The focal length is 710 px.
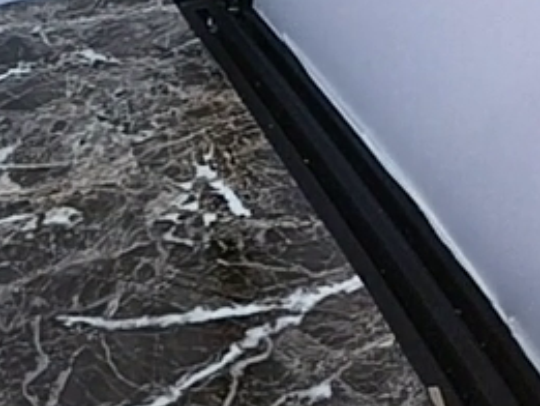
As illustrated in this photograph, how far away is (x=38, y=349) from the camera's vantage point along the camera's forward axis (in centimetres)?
24.9

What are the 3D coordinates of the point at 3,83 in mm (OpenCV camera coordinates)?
(-147, -66, 370)

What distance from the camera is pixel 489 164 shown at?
306mm

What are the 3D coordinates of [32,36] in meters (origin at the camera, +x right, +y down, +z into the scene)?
(-0.144, -0.102, 0.407)

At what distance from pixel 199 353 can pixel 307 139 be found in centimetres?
14.2

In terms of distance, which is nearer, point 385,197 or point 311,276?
point 311,276

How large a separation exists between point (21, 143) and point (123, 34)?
0.112 m

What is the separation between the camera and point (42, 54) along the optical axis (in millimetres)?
392

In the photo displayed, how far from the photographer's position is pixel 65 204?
11.98 inches

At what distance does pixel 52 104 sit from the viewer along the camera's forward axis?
357 millimetres

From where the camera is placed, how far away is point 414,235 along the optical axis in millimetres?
328

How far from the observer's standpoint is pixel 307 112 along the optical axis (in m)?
0.382

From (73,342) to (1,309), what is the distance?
34mm

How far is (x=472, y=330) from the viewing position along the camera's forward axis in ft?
0.944

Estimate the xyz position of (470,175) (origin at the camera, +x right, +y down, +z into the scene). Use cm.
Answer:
(9.4, -1.2, 32.2)

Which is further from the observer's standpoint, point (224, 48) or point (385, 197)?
point (224, 48)

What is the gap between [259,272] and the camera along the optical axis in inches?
11.09

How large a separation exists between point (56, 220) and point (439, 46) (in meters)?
0.190

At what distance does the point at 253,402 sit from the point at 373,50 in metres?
0.215

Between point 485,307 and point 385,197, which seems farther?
point 385,197

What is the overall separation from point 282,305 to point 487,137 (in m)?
0.117

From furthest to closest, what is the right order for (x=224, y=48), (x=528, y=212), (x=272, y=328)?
(x=224, y=48) → (x=528, y=212) → (x=272, y=328)

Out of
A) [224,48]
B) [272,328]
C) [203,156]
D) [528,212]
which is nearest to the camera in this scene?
[272,328]
